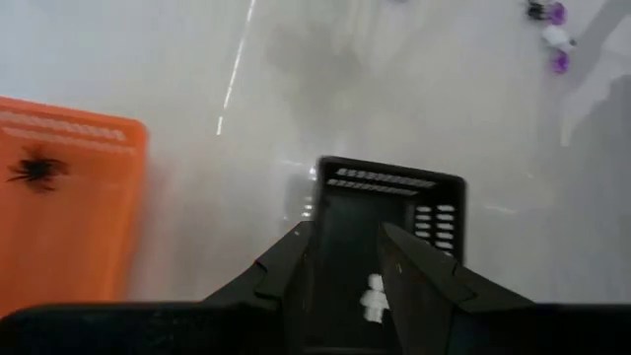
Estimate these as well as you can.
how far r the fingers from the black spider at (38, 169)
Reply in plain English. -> Distance from the fingertips to the black spider at (38, 169): 22.4 cm.
